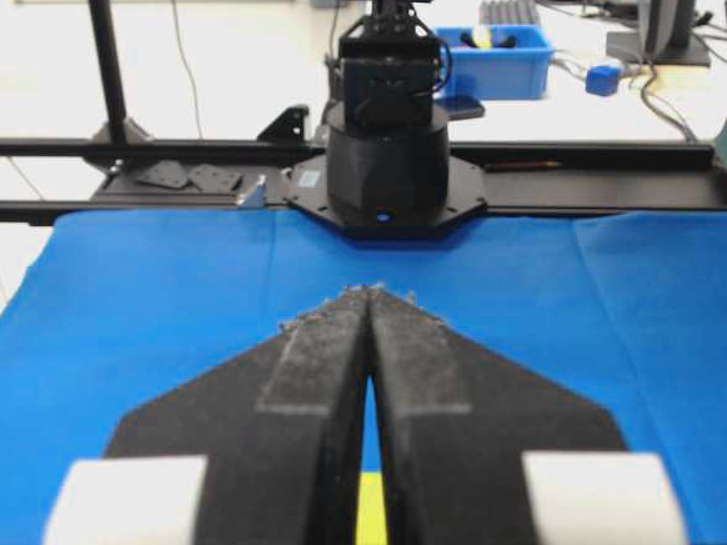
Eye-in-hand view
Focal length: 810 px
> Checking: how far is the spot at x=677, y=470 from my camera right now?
About 52.7 cm.
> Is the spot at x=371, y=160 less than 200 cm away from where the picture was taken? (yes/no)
Yes.
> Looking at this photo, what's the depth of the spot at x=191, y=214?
That's 82.2 cm.
